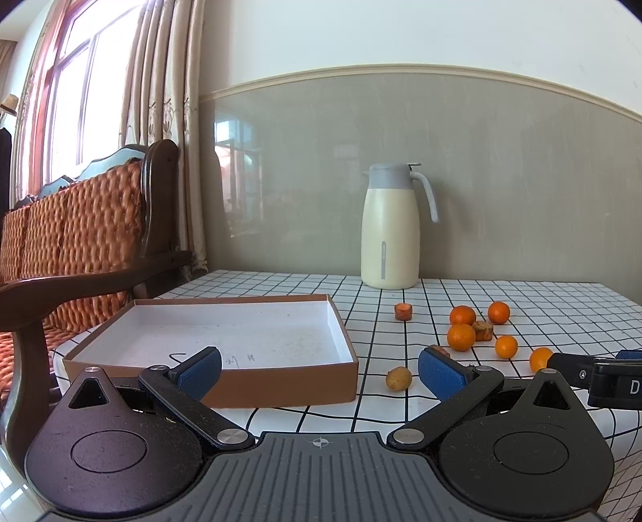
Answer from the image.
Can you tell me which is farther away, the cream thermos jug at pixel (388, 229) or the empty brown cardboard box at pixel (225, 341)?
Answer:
the cream thermos jug
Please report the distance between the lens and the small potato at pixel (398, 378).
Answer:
approx. 11.1 inches
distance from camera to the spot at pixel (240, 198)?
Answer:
approx. 32.4 inches
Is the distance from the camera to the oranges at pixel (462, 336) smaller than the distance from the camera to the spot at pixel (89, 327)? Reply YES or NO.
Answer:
YES
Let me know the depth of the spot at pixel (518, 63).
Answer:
approx. 21.2 inches
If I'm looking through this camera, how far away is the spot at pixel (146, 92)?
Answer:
approx. 28.5 inches
